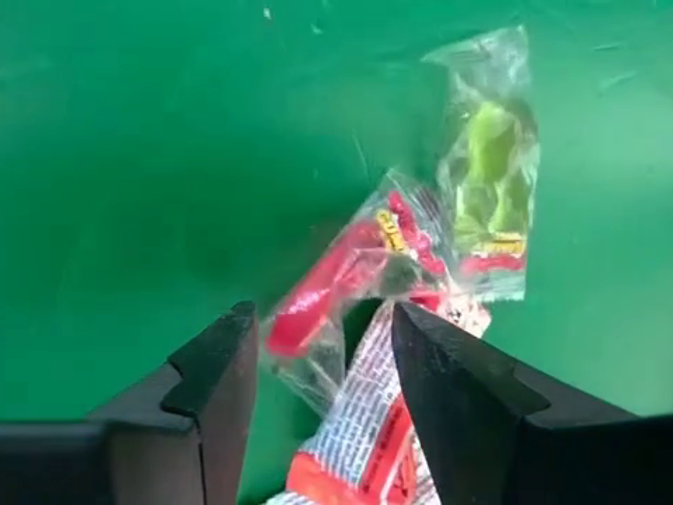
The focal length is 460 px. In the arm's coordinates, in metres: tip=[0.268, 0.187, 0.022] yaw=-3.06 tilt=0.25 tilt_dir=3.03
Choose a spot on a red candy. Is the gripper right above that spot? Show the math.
Red candy: pixel (332, 296)
Spot straight below the gripper: (322, 300)
Error right in the image ≈ 0.003 m
Error up in the image ≈ 0.001 m
Image right, in the arm's axes = (cos(yaw), sin(yaw)) = (cos(-3.06), sin(-3.06)) = (-0.997, -0.082)
Image up, in the arm's axes = (-sin(yaw), cos(yaw)) = (0.082, -0.997)
Move = error right × image right + error up × image up = 0.003 × (-0.997, -0.082) + 0.001 × (0.082, -0.997) = (-0.003, -0.001) m
Goal = tip + move = (0.268, 0.187) + (-0.003, -0.001) = (0.265, 0.186) m
Distance to move = √((-0.003)² + (-0.001)²) = 0.003 m
Lined up (within 0.02 m)? 0.003 < 0.02, so yes
